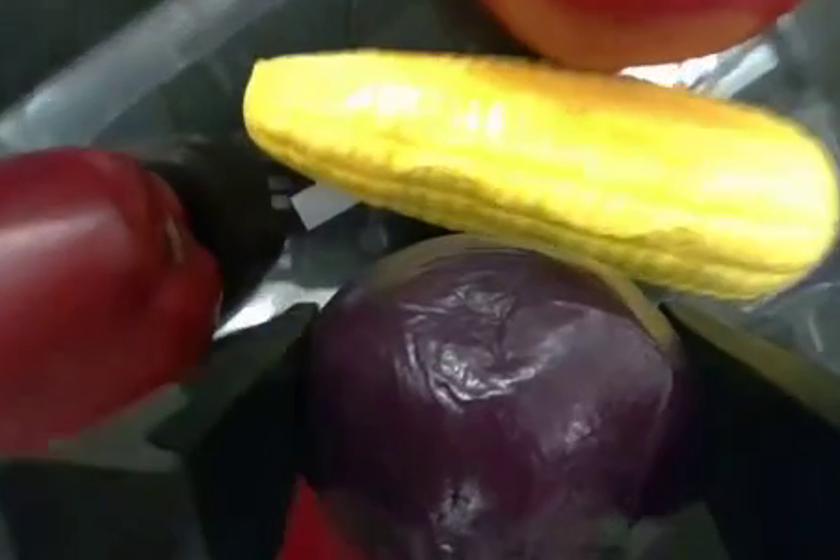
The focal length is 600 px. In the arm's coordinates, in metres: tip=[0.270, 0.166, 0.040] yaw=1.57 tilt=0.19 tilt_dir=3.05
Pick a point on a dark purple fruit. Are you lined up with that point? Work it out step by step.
Dark purple fruit: pixel (491, 393)
Spot straight below the gripper: (494, 335)
Gap right in the image ≈ -0.004 m
Gap up in the image ≈ 0.005 m, after correcting for the viewing angle (in raw pixels, the point is below the landing spot)
Image right, in the arm's axes = (cos(yaw), sin(yaw)) = (cos(1.57), sin(1.57)) = (0.001, 1.000)
Image up, in the arm's axes = (-sin(yaw), cos(yaw)) = (-1.000, 0.001)
Move = gap right * image right + gap up * image up = -0.004 * (0.001, 1.000) + 0.005 * (-1.000, 0.001) = (-0.005, -0.004) m
Goal = tip + move = (0.270, 0.166) + (-0.005, -0.004) = (0.265, 0.162) m
Distance to move = sqrt((-0.005)^2 + (-0.004)^2) = 0.006 m
Lined up (within 0.02 m)? 0.006 < 0.02, so yes
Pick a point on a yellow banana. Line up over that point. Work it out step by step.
Yellow banana: pixel (556, 170)
Spot straight below the gripper: (494, 335)
Gap right in the image ≈ 0.011 m
Gap up in the image ≈ 0.029 m
Image right, in the arm's axes = (cos(yaw), sin(yaw)) = (cos(1.57), sin(1.57)) = (0.001, 1.000)
Image up, in the arm's axes = (-sin(yaw), cos(yaw)) = (-1.000, 0.001)
Move = gap right * image right + gap up * image up = 0.011 * (0.001, 1.000) + 0.029 * (-1.000, 0.001) = (-0.029, 0.011) m
Goal = tip + move = (0.270, 0.166) + (-0.029, 0.011) = (0.241, 0.177) m
Distance to move = sqrt((-0.029)^2 + 0.011^2) = 0.031 m
Lined up before the move (within 0.02 m)? 0.031 >= 0.02, so no
